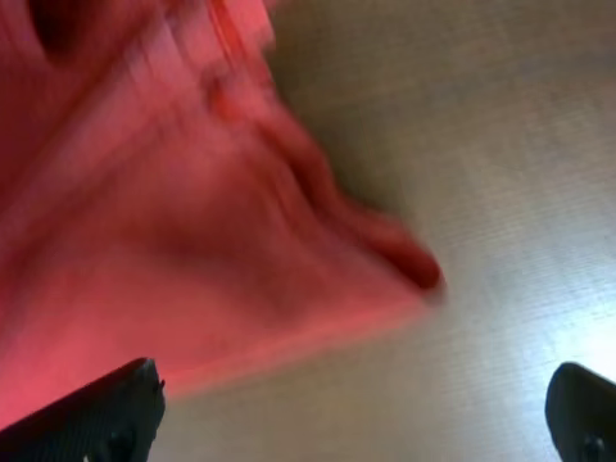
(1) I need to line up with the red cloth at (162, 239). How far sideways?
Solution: Roughly 6.8 centimeters left.
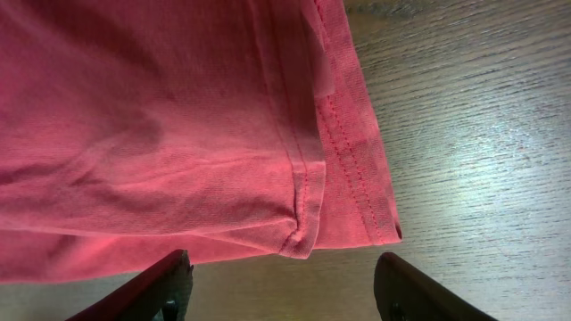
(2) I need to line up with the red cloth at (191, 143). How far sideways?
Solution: Roughly 3.9 centimeters left.
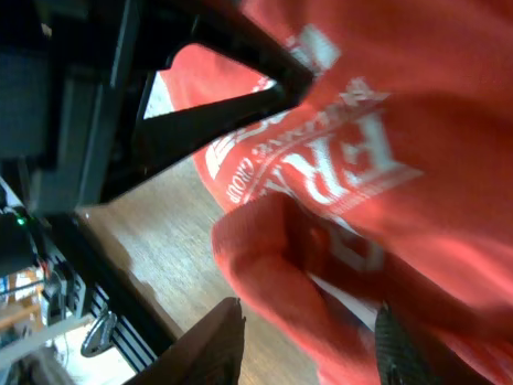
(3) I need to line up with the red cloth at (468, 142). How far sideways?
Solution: Roughly 5.9 centimeters right.
